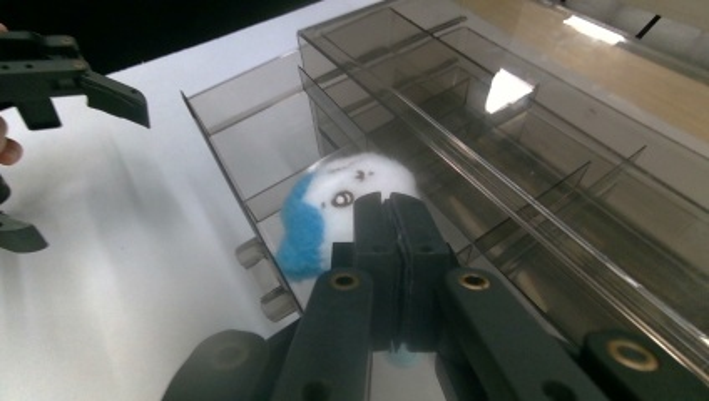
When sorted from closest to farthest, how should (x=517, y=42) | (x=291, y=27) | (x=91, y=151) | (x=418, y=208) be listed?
(x=418, y=208) < (x=91, y=151) < (x=517, y=42) < (x=291, y=27)

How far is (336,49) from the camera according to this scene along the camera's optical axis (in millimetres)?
190

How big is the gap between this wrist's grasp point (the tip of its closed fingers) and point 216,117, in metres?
0.134

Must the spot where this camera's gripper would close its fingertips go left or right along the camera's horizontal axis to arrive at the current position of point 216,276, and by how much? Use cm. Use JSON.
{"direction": "left", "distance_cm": 9.7}

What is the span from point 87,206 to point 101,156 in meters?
0.054

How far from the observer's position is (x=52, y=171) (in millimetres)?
300

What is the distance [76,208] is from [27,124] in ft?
0.237

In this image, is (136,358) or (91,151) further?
(91,151)

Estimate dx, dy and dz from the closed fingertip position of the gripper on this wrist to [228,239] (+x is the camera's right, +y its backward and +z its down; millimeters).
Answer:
(-95, -136, 21)

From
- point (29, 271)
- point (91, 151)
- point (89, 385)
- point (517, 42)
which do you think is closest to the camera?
point (89, 385)

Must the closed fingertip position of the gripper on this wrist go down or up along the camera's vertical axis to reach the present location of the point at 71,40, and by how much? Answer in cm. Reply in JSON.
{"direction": "up", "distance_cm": 10.6}

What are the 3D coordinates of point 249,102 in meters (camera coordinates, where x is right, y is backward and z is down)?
(-0.059, -0.207, -0.055)

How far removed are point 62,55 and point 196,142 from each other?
106 millimetres

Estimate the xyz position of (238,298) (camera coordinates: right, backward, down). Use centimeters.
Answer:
(-7.1, -22.2, 6.0)

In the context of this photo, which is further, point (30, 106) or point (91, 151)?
point (91, 151)

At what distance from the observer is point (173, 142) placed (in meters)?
0.311

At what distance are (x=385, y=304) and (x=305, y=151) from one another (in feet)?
0.746

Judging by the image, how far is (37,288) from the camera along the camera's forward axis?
0.778ft

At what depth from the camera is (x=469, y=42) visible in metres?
0.242

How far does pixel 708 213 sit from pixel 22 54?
394 millimetres

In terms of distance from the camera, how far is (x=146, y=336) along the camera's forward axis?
212 mm

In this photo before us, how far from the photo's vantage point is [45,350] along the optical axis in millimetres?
212

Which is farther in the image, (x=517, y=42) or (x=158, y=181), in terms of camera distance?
(x=517, y=42)

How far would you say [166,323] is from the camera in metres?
0.216

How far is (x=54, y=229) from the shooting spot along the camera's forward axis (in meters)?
0.265

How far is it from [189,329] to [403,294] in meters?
0.182

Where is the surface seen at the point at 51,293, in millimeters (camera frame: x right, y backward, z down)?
(-197, -234, 61)
